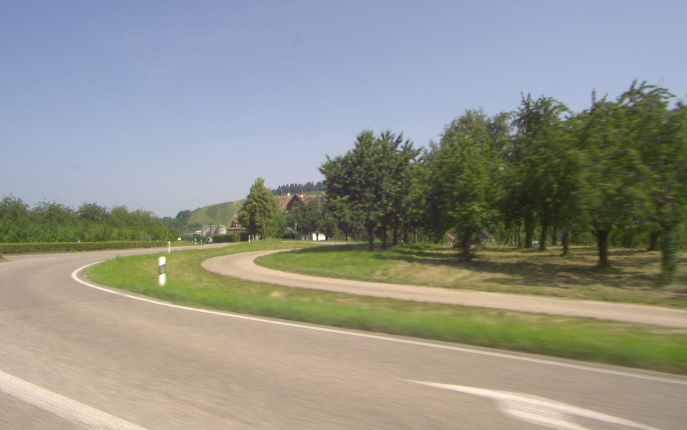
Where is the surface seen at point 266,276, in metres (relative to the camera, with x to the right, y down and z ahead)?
(-3.31, 2.53, 17.82)

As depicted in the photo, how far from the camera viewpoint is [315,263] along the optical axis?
68.6 ft

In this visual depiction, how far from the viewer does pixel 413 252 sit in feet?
105

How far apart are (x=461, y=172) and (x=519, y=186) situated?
10.2 ft

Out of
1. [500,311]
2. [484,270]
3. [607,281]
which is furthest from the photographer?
[484,270]

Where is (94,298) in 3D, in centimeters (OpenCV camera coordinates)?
(-598, 191, 988)

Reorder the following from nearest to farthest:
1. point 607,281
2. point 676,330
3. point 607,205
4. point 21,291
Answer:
point 676,330 → point 21,291 → point 607,205 → point 607,281

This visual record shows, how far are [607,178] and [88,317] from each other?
16266mm

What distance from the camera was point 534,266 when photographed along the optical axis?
24.2 m

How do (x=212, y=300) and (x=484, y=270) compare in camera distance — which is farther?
(x=484, y=270)

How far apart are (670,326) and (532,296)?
404 centimetres

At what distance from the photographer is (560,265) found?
81.1 feet

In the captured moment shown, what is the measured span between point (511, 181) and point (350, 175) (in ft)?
38.6

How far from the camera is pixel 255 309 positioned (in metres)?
7.98

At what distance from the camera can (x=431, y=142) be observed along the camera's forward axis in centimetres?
4541

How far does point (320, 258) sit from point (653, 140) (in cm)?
1602

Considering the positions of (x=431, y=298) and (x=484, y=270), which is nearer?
(x=431, y=298)

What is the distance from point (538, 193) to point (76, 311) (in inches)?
788

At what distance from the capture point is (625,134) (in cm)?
1618

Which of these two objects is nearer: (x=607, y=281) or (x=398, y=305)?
(x=398, y=305)

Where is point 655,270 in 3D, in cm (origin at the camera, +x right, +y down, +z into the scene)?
(1597, 276, 2183)

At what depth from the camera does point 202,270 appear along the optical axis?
1953cm

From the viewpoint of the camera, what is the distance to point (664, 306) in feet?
36.1
